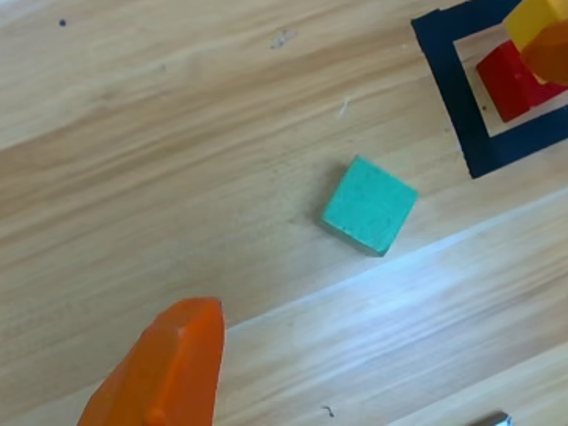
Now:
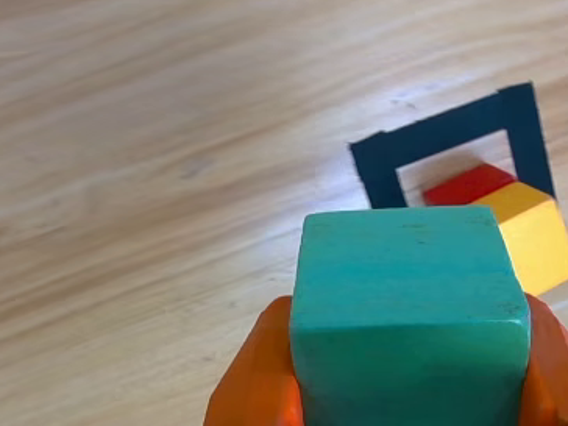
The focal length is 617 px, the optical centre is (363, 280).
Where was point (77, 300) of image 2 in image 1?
[175, 159]
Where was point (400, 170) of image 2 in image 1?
[456, 43]
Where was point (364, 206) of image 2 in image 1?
[425, 75]
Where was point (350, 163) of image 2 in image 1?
[412, 36]
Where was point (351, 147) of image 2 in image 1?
[413, 23]
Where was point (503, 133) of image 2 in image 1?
hidden
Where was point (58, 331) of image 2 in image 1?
[155, 191]
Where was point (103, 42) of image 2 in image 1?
out of view
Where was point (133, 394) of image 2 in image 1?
[221, 257]
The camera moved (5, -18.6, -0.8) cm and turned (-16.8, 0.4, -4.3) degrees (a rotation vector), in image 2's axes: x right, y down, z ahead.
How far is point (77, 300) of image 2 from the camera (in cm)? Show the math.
In image 1: (175, 159)
Lens distortion: small
Without the rotation = (175, 159) rotated by (16.8, -0.4, 4.3) degrees = (167, -63)
Disparity in y = -63 - 300 = -363 px
Pixels from centre = -63 - 280 = -343 px
Depth = (focal length · move down - pixels from centre · move ahead) / disparity = (617 · (-18.6) - (-343) · (-0.8)) / (-363) = (-11476.2 - 274.4) / (-363) = -11750.6 / (-363) = 32.4 cm
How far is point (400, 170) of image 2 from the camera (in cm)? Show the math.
In image 1: (456, 43)
Lens distortion: small
Without the rotation = (456, 43) rotated by (16.8, -0.4, 4.3) degrees = (496, -188)
Disparity in y = -188 - 170 = -358 px
Pixels from centre = -188 - 280 = -468 px
Depth = (focal length · move down - pixels from centre · move ahead) / disparity = (617 · (-18.6) - (-468) · (-0.8)) / (-358) = (-11476.2 - 374.4) / (-358) = -11850.6 / (-358) = 33.1 cm
